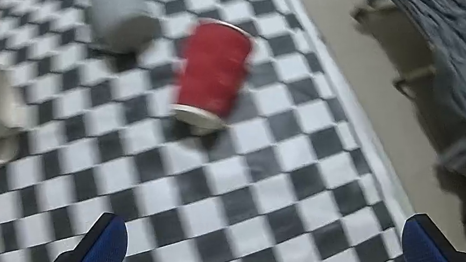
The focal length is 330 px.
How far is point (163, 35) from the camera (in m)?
0.458
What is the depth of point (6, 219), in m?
0.325
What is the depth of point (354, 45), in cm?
144.5
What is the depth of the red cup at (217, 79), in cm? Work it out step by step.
Physical size: about 7.5 cm
Edges: (181, 72), (243, 85)
Apparent size = sqrt((243 - 181)^2 + (85 - 72)^2) = 63 px
Distance from the camera = focal length * physical size / apparent size = 330 * 7.5 / 63 = 39.3 cm
